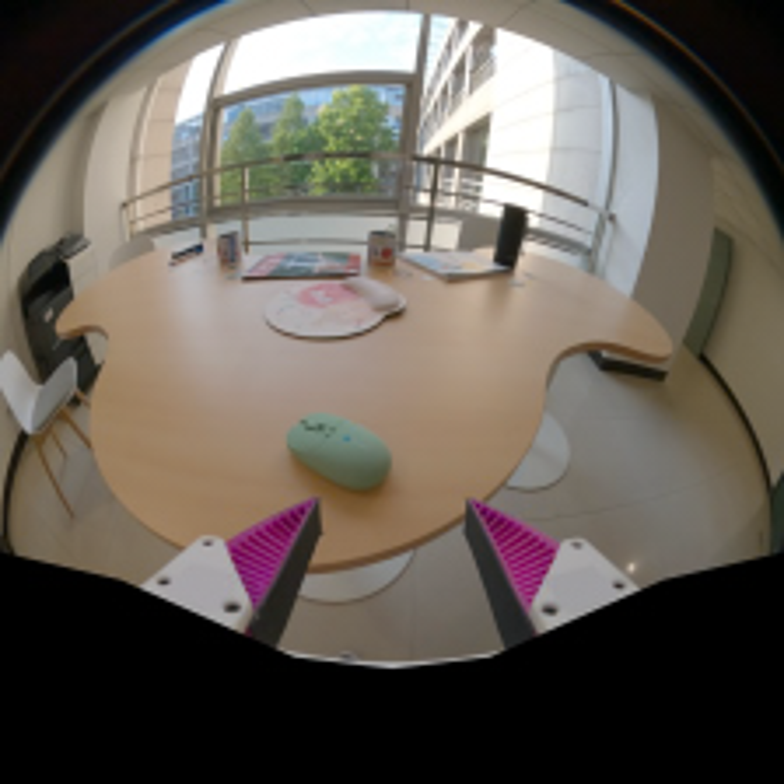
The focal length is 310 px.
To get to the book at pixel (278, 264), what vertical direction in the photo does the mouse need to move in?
up
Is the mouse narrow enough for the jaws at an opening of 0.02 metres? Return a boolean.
False
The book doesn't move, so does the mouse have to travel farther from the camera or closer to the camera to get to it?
farther
